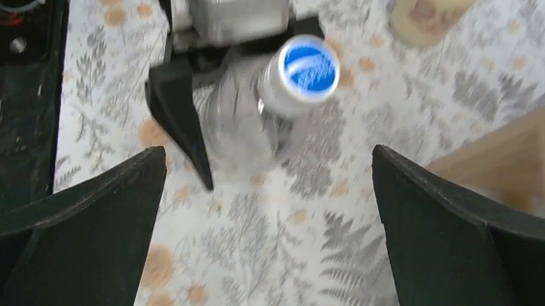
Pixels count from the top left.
The bottle cap near [300, 78] sits 3.6 centimeters from the gripper's fingertips.
